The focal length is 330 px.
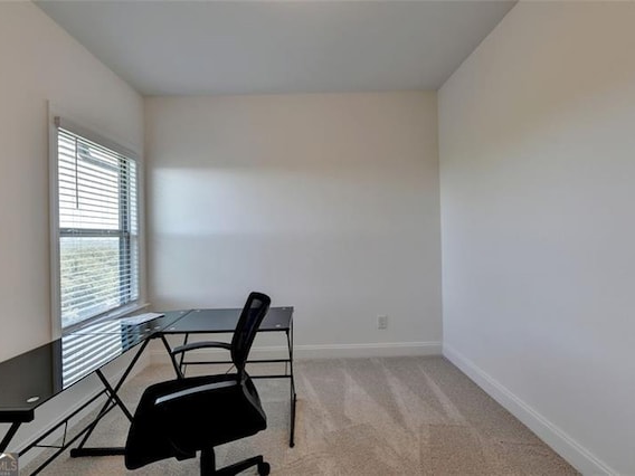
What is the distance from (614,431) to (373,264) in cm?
202

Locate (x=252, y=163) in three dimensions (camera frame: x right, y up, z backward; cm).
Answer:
(-65, 73, -321)

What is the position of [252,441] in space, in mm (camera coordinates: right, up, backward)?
(-395, -1224, -1947)

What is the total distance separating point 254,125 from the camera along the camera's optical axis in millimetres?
3218

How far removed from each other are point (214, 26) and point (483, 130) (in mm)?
2062

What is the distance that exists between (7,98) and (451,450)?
314 centimetres

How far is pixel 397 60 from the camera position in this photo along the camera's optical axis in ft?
8.80

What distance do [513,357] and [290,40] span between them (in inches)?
105

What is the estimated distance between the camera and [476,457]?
1827mm

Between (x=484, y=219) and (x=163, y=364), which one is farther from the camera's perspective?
(x=163, y=364)

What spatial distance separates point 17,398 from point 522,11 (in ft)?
10.5

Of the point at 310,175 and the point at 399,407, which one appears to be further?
the point at 310,175

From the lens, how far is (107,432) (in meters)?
2.05

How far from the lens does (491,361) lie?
8.17ft

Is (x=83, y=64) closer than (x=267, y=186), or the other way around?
(x=83, y=64)

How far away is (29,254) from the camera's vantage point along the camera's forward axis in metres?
1.85

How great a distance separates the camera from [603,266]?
5.11ft

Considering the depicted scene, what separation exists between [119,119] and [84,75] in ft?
1.47

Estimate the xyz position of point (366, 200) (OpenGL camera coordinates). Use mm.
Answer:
(478, 372, -3271)

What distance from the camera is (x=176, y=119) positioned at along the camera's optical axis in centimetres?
318

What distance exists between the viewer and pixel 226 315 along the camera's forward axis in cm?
241
